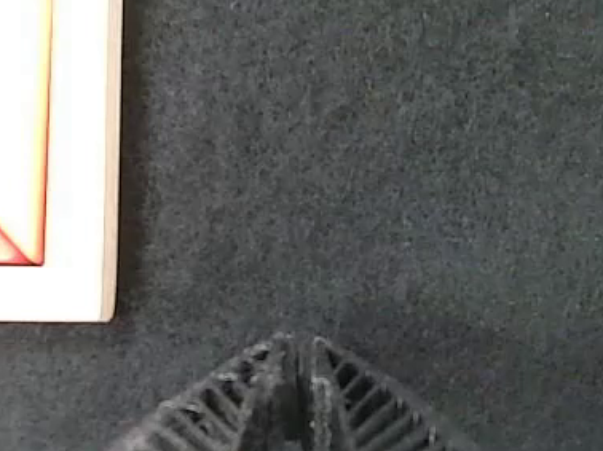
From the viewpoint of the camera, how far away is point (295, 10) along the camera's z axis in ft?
0.46

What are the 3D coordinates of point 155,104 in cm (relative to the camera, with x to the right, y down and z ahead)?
(-2.7, -2.3, 13.8)

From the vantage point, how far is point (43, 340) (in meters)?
0.13

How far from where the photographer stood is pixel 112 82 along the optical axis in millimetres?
135

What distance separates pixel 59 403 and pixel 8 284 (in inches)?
0.91

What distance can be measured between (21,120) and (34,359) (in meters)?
0.04

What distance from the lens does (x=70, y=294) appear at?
12.9 cm

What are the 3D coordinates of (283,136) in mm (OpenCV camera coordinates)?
(-3, -17, 136)

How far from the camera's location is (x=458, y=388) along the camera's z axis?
0.423 ft

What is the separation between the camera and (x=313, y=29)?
0.14m

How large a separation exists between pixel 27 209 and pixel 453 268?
7.7cm

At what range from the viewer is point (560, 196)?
0.13 meters

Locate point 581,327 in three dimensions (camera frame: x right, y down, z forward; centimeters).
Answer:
(5.1, 1.9, 13.0)

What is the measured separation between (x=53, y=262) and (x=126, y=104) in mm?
32

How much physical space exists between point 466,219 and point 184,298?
54 millimetres

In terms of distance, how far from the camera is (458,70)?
13.7 cm

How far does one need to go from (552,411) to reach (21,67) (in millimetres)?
114

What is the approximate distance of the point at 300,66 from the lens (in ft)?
0.45
